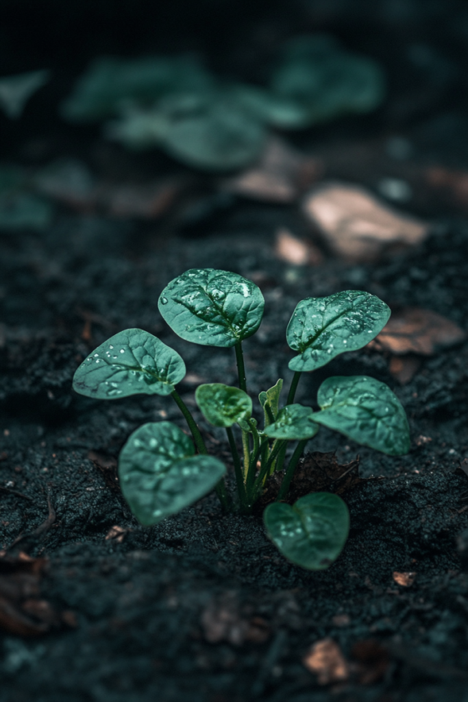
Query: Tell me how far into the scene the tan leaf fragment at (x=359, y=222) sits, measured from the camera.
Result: That's 32.7 cm.
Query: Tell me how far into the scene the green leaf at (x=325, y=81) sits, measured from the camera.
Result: That's 43.4 cm.
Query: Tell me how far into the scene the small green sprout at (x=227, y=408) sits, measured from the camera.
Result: That's 17.7 cm.
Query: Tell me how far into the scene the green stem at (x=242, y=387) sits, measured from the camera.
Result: That's 19.0 cm.
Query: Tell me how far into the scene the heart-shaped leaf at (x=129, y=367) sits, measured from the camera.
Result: That's 18.2 cm.
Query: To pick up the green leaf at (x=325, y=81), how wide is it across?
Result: Around 5.3 cm across.
